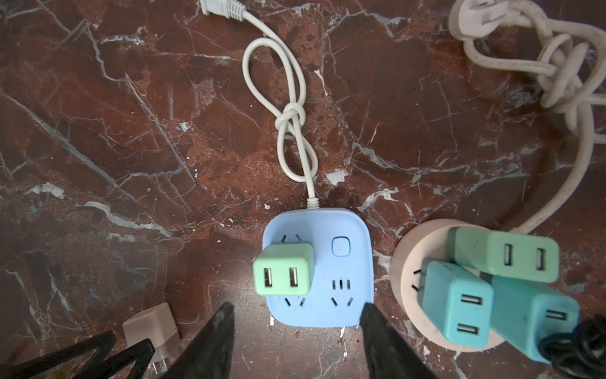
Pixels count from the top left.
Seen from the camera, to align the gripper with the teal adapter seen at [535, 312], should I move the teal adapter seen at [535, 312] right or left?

left

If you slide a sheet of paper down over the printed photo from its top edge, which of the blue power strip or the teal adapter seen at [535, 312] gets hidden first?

the blue power strip

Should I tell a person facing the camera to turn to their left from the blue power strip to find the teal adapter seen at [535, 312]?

yes

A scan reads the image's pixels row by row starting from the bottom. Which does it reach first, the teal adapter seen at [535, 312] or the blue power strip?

the teal adapter

